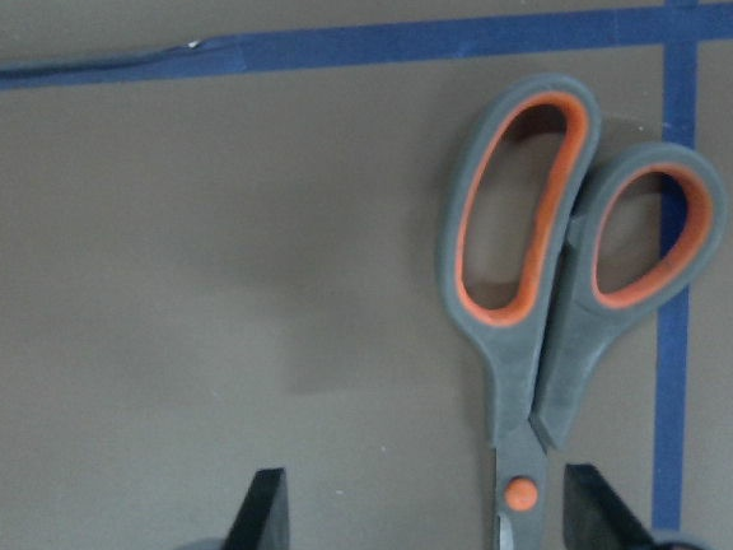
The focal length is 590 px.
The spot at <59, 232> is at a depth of 0.162 meters.
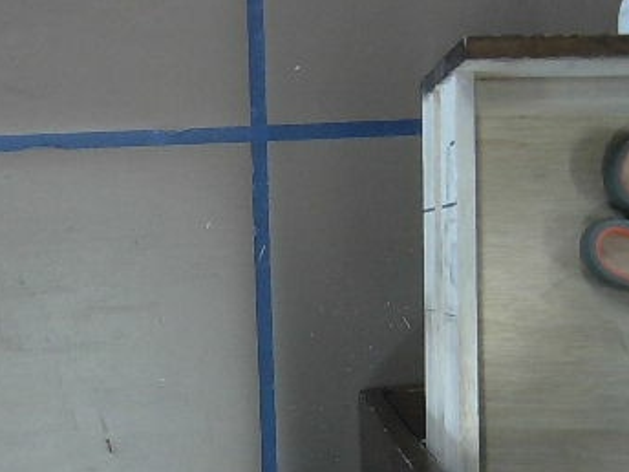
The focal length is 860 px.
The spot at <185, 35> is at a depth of 0.522 meters.
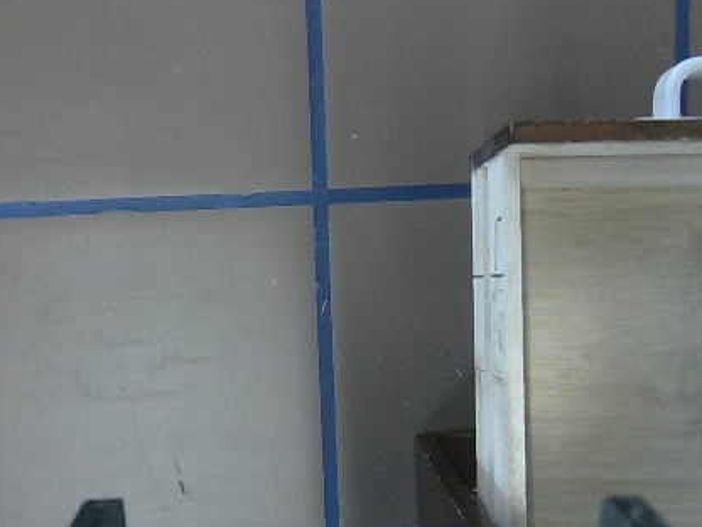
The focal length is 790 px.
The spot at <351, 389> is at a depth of 0.533 meters.
